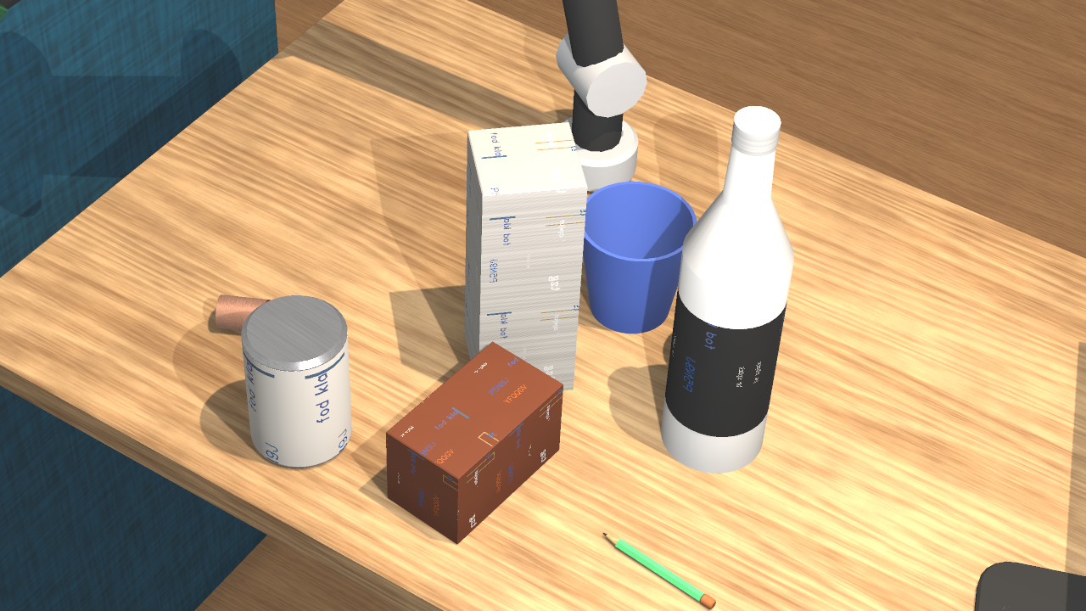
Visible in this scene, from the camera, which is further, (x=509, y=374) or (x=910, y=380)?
(x=910, y=380)

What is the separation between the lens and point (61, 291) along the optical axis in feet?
5.146

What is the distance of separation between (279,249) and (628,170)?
29.8 centimetres

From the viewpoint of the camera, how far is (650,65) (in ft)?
10.635

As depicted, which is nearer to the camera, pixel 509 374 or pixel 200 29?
pixel 509 374

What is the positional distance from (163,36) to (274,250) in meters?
0.381

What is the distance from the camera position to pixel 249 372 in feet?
4.587

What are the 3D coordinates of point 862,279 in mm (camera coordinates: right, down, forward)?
(258, -21, 1612)

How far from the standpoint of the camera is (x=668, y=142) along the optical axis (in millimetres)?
1726

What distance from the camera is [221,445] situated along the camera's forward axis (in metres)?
1.462

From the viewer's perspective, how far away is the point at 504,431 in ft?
4.544

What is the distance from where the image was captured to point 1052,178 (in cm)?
307.8

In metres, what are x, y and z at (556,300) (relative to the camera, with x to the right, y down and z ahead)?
(0.009, -0.003, 1.443)

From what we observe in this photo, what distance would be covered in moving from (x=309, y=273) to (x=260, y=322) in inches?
7.82

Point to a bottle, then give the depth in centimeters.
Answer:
[730,311], 134.3 centimeters

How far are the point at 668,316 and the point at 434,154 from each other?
0.882 feet

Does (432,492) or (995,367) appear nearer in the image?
(432,492)

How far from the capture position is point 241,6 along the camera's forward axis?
198.7 cm

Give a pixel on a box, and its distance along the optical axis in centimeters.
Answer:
[525,244], 139.9 centimeters
